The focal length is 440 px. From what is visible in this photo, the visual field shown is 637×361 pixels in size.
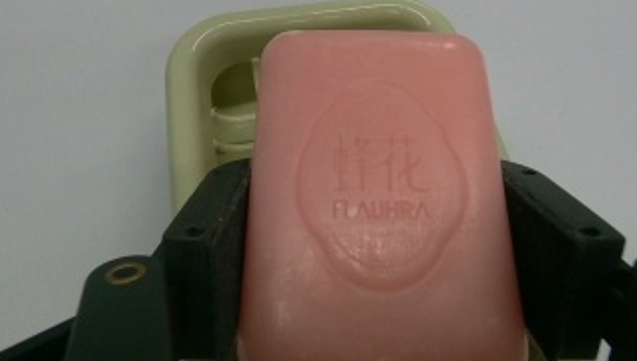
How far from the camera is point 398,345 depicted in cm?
6.9

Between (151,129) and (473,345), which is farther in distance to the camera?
(151,129)

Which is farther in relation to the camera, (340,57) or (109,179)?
(109,179)

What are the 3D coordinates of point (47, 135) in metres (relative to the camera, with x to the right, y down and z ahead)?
(-0.091, -0.015, 0.146)

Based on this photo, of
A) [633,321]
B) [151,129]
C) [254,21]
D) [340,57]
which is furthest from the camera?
[151,129]

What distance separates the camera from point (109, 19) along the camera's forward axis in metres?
0.16

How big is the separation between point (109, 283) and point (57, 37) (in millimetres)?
137

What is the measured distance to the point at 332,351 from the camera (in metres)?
0.07

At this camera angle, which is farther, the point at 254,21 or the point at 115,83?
the point at 115,83

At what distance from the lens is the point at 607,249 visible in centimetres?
6.4

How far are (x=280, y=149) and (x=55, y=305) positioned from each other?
0.311ft

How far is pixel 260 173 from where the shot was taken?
7.9 cm

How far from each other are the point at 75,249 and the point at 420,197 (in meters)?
0.11

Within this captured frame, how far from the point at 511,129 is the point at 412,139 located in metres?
0.09

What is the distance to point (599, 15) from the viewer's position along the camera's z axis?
0.568 ft

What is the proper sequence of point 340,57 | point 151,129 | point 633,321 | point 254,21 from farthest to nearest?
point 151,129 > point 254,21 > point 340,57 > point 633,321

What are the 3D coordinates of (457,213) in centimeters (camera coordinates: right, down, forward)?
(2.4, 0.6, 7.4)

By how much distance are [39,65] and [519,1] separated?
0.19 m

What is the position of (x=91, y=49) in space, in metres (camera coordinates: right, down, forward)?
(-0.083, -0.048, 0.159)

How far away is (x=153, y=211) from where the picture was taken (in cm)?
13.8

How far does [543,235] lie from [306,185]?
0.133ft

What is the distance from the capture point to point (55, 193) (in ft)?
0.46

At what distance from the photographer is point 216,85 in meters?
0.13
